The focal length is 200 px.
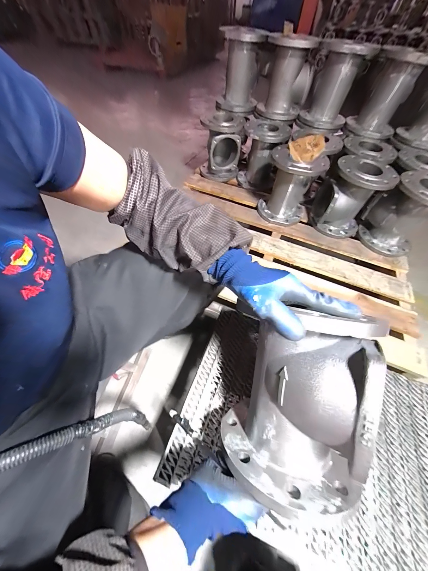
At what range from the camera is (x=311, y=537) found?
1.121 ft

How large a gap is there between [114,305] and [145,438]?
1.498 feet

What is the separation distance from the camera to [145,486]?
1.652 ft

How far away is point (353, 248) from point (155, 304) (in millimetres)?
849

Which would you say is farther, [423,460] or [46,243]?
[423,460]

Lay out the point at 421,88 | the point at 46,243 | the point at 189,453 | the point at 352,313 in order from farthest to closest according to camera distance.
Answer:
the point at 421,88 > the point at 189,453 > the point at 352,313 > the point at 46,243

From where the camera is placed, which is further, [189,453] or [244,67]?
[244,67]

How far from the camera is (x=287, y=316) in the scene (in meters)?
0.225

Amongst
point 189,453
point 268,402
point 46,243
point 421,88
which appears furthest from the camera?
point 421,88

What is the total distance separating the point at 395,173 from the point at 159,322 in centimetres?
93.3

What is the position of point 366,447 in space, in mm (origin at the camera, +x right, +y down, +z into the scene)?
(159, 169, 204)

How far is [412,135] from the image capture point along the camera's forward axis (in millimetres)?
834

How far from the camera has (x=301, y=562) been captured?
1.064 feet

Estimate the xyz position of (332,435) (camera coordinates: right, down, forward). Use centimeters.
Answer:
(14.3, 18.0, 23.5)

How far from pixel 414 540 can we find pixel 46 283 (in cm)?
70.4

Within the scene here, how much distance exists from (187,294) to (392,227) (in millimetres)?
868

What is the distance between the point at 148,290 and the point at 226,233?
0.587 feet

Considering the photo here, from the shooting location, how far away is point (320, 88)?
34.64 inches

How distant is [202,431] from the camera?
1.361ft

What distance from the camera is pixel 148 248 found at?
0.316 m

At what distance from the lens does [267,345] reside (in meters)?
0.302

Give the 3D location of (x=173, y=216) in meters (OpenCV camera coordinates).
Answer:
(-0.055, -0.092, 0.264)

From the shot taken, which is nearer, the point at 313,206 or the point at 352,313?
the point at 352,313
